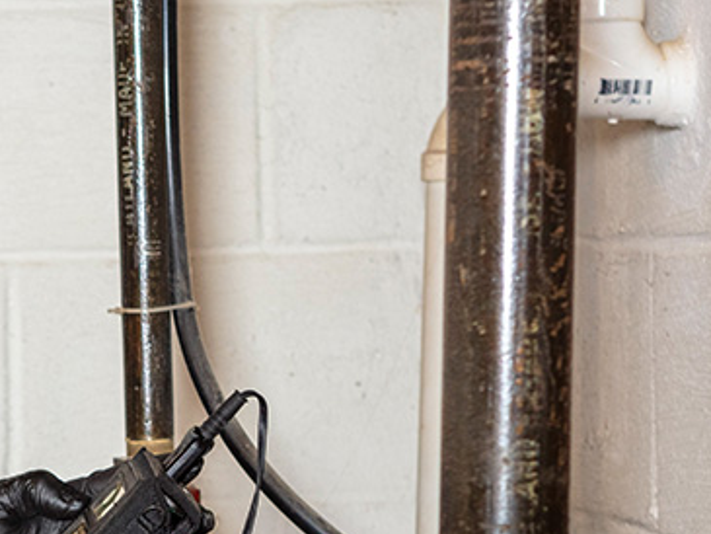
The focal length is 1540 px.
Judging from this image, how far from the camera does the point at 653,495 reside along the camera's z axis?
4.79 feet

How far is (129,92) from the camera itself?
1333mm

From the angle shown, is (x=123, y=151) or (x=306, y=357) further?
(x=306, y=357)

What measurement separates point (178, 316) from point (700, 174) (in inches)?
18.2

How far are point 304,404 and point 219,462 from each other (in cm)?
12

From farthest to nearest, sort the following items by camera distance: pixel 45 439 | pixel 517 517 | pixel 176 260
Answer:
1. pixel 45 439
2. pixel 176 260
3. pixel 517 517

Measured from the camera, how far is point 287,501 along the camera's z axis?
4.24 feet

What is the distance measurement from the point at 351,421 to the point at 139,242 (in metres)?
0.54

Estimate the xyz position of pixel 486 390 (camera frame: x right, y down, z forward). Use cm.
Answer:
(7, 6, 82)

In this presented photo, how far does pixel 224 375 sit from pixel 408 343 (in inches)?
8.5

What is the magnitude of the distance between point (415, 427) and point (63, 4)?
0.63 m

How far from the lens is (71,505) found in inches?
46.5

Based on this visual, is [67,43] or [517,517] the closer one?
[517,517]

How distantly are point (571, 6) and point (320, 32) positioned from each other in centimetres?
95

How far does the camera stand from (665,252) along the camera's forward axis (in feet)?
4.72

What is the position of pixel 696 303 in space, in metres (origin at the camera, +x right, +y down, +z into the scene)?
(0.29, 0.03, 1.40)

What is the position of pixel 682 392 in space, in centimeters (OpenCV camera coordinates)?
(28, 11, 141)

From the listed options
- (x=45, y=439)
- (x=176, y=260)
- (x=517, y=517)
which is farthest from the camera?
(x=45, y=439)

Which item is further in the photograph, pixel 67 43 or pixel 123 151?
pixel 67 43

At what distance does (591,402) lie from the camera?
5.15ft

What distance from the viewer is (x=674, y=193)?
1425mm

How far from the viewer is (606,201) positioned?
5.05 ft

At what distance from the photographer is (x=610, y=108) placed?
1.38 meters
